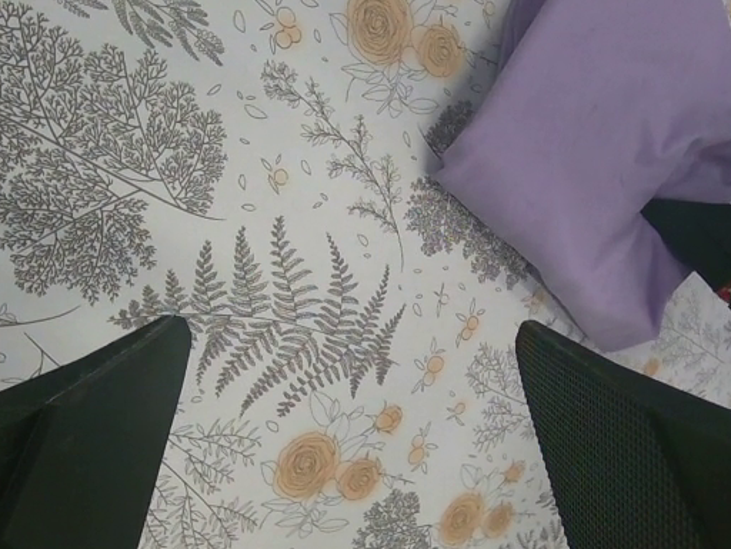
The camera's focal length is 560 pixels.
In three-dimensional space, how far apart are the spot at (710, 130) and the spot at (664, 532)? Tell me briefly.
Somewhere around 16.3 inches.
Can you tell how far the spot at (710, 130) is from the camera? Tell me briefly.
16.0 inches from the camera.
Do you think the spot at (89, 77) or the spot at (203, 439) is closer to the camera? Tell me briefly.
It's the spot at (89, 77).
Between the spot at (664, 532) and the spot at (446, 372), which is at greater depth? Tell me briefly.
Probably the spot at (446, 372).
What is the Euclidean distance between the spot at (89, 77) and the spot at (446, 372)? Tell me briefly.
They're about 10.0 inches apart.
